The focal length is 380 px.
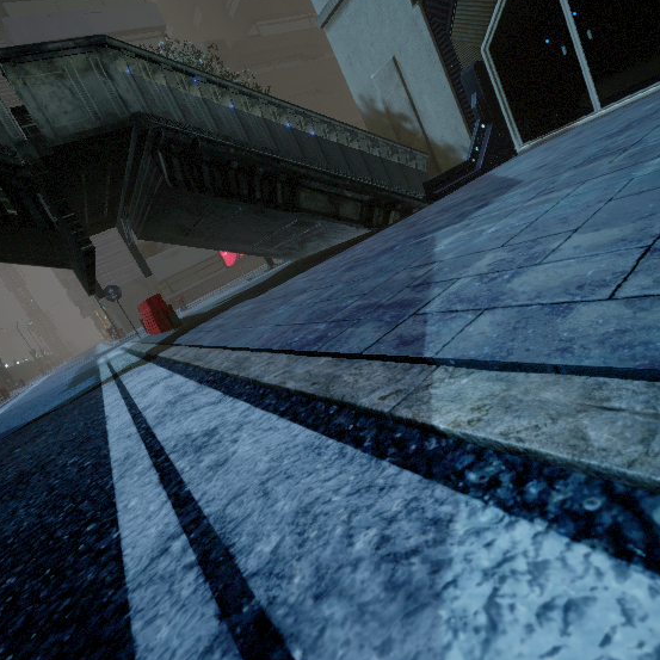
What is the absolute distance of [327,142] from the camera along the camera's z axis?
6.80 metres

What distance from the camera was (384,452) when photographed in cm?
114

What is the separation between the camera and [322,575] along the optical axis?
81 cm

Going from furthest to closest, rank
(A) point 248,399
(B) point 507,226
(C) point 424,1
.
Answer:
(C) point 424,1
(B) point 507,226
(A) point 248,399

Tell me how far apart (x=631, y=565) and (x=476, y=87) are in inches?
397

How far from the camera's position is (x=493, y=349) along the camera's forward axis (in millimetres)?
1228

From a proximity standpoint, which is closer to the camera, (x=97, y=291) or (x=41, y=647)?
(x=41, y=647)

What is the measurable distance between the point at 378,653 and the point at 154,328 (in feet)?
34.3

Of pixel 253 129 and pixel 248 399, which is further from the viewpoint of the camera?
pixel 253 129

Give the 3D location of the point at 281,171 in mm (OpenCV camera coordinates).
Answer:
(-780, -2517, 5865)

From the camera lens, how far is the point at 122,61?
4990 millimetres

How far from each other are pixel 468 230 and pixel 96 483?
122 inches

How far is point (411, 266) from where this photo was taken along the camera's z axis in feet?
9.64

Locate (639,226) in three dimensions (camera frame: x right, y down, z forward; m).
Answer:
(1.27, -0.43, 1.60)

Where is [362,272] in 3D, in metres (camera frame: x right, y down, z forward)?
(0.31, -0.57, 3.74)

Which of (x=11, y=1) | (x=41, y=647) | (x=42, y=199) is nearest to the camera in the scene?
(x=41, y=647)

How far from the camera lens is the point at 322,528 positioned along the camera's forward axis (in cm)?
94

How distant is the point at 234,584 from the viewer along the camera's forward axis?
0.90 metres

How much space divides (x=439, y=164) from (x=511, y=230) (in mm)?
9753

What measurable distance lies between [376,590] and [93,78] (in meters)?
6.49

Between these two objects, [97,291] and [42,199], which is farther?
[97,291]

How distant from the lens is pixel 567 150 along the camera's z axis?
512cm

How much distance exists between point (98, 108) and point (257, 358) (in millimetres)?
4656
